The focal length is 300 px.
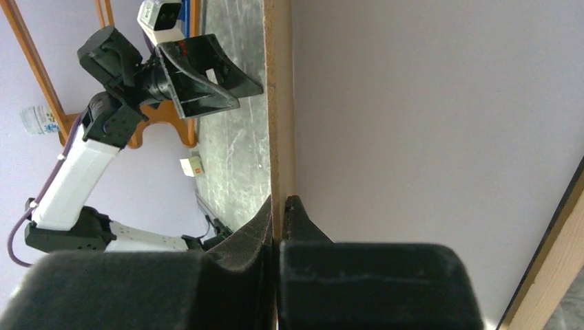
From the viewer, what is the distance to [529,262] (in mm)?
204

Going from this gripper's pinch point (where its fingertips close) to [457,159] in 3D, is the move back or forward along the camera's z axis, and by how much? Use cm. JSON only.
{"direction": "forward", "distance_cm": 7.8}

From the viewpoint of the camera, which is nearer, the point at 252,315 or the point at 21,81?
the point at 252,315

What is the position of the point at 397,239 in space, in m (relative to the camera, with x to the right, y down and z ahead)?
(0.101, 0.077, 0.302)

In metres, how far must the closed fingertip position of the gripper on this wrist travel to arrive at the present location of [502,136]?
0.15

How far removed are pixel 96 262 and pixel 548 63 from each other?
0.22 metres

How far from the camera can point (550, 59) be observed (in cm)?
16.6

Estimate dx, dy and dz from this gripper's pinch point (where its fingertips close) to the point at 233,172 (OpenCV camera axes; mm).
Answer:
(-137, 2, 515)

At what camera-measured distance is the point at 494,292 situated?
0.23 metres

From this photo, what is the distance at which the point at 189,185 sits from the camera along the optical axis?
1.03 meters

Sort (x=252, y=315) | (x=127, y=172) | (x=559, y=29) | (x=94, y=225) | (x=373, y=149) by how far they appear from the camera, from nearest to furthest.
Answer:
(x=252, y=315) < (x=559, y=29) < (x=373, y=149) < (x=94, y=225) < (x=127, y=172)

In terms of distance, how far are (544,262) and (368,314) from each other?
0.768ft

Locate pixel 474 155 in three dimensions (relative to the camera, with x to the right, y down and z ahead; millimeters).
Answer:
(129, -6, 216)

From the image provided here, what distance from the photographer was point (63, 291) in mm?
31

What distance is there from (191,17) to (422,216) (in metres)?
0.53

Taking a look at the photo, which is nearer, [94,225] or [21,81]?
[94,225]

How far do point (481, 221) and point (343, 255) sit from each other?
0.773ft

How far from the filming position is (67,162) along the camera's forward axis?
45.9cm

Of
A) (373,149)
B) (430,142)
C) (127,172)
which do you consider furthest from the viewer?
(127,172)

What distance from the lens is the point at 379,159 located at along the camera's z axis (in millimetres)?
292

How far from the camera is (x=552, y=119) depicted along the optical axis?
173mm

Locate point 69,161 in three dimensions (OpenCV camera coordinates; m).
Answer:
(-0.352, -0.004, 0.458)

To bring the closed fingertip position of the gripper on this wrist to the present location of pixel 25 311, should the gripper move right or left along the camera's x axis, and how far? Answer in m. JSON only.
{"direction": "left", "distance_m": 0.021}

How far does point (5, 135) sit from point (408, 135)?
92.7 cm

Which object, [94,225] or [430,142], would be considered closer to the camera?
[430,142]

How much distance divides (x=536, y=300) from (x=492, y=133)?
0.400 ft

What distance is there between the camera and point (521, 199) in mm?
197
